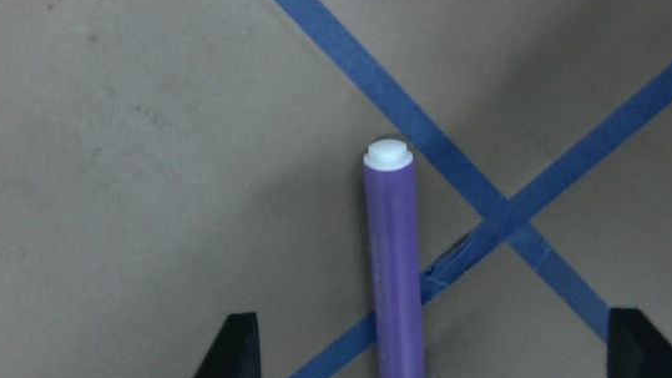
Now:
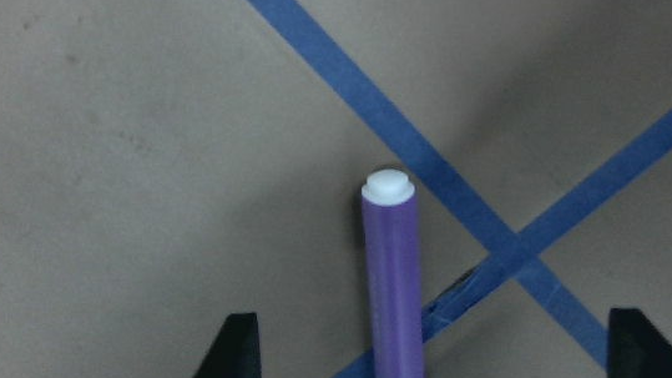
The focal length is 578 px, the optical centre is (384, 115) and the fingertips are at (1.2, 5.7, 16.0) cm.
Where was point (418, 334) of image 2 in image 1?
[417, 300]
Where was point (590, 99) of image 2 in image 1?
[576, 72]
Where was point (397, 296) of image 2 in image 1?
[397, 263]
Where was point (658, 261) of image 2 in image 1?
[642, 225]
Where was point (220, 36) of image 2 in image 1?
[230, 15]
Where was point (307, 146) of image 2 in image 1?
[312, 118]
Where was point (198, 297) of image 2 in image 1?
[210, 264]
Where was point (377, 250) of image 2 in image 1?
[378, 215]
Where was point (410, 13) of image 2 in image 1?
out of view
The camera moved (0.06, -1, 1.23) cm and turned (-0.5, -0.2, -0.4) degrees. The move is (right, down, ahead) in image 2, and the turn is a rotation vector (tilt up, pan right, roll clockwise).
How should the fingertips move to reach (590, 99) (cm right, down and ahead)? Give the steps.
Match in image 1: (576, 72)
Lens distortion: small
Corrected for the turn = (576, 72) rotated by (0.5, 0.2, 0.4) degrees = (579, 68)
Parallax in y = 68 - 99 = -31 px
Pixels from centre = 68 - 115 = -47 px
Depth = (focal length * move down - pixels from centre * move ahead) / parallax = (578 * (-1) - (-47) * 1.23) / (-31) = (-578 - (-57.81)) / (-31) = -520.19 / (-31) = 16.8 cm
Right of the camera = (x - centre x) * depth / focal length = (590 - 384) * 16.8 / 578 = 6.0 cm
Down from the camera = (y - centre y) * depth / focal length = (99 - 115) * 16.8 / 578 = -0.5 cm
Offset = (right, down, depth) - fingertips = (6.0, -0.5, 16.8) - (1.2, 5.7, 16.0) = (4.8, -6.2, 0.8) cm
Between the fingers? no
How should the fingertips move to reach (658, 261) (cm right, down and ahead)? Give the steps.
Match in image 1: (642, 225)
Lens distortion: small
Corrected for the turn = (642, 225) rotated by (0.5, 0.2, 0.4) degrees = (643, 222)
Parallax in y = 222 - 261 = -39 px
Pixels from centre = 222 - 115 = 107 px
Depth = (focal length * move down - pixels from centre * move ahead) / parallax = (578 * (-1) - 107 * 1.23) / (-39) = (-578 - 131.61) / (-39) = -709.61 / (-39) = 18.2 cm
Right of the camera = (x - centre x) * depth / focal length = (658 - 384) * 18.2 / 578 = 8.6 cm
Down from the camera = (y - centre y) * depth / focal length = (261 - 115) * 18.2 / 578 = 4.6 cm
Offset = (right, down, depth) - fingertips = (8.6, 4.6, 18.2) - (1.2, 5.7, 16.0) = (7.4, -1.1, 2.2) cm
Between the fingers? no
